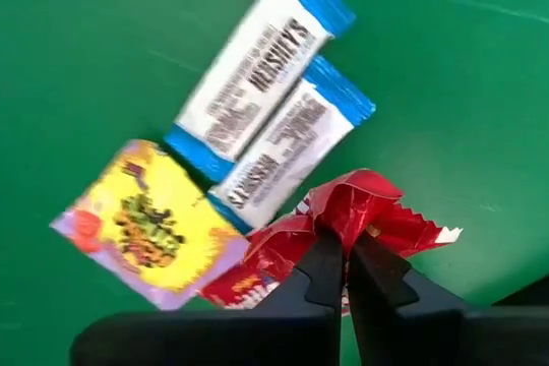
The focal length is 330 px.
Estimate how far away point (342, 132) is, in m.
0.145
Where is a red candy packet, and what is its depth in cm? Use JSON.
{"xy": [353, 204], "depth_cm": 10.0}
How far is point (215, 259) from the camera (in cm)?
16.9
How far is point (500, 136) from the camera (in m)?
0.152
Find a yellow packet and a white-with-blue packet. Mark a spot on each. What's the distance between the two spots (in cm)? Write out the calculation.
Yellow packet: pixel (142, 223), depth: about 16.5 cm
White-with-blue packet: pixel (285, 28), depth: about 13.1 cm
Offset across the image: about 11.1 cm
Depth offset = 16.5 - 13.1 = 3.4 cm
Straight-line distance = sqrt(offset across the image^2 + depth offset^2) = sqrt(11.1^2 + 3.4^2) = 11.6 cm
